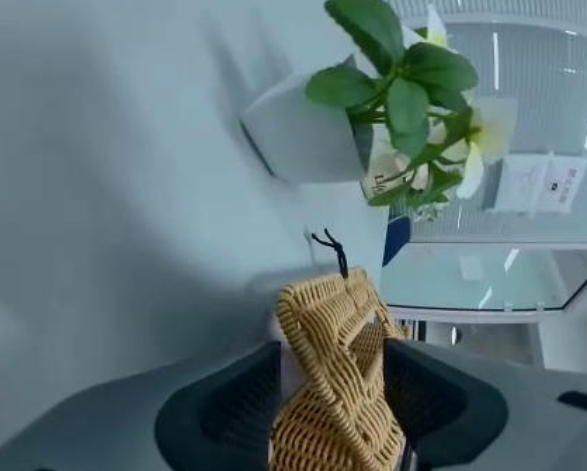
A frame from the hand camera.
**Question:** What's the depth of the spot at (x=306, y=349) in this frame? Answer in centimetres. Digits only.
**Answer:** 10

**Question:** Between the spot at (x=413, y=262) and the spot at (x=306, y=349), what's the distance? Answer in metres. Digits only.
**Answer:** 2.26

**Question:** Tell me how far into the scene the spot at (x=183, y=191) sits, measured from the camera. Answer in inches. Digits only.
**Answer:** 4

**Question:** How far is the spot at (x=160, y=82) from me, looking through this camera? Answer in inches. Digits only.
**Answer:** 3

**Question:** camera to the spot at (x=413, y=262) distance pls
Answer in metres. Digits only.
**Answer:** 1.97

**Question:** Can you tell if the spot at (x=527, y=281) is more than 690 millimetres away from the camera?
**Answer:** Yes.

